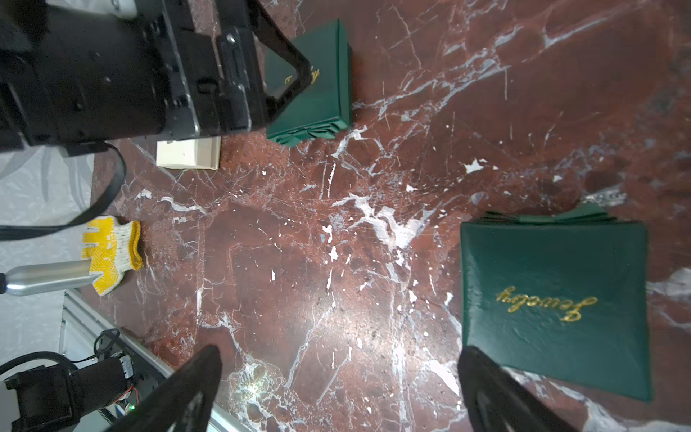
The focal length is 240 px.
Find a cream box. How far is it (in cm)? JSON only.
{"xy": [188, 152], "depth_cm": 30.1}
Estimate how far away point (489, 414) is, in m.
0.08
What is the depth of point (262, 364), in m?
0.29
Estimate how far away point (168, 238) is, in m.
0.38
